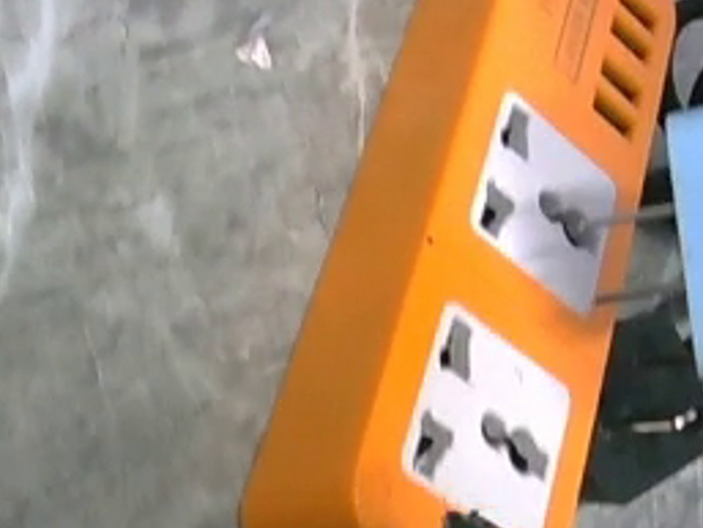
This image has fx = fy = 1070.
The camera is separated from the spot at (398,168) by 0.215 meters.
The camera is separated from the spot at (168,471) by 0.179 meters.
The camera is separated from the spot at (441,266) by 0.192 meters.
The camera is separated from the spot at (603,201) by 0.228 meters.
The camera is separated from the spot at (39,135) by 0.182 meters.
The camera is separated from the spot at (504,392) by 0.193 meters.
